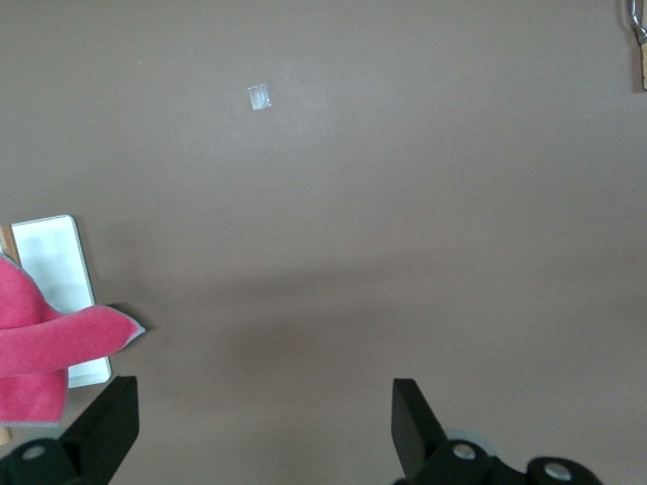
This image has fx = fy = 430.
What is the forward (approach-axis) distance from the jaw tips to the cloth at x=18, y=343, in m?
0.295 meters
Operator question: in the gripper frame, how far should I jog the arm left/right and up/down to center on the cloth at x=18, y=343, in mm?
293 millimeters left, then 96 millimeters down
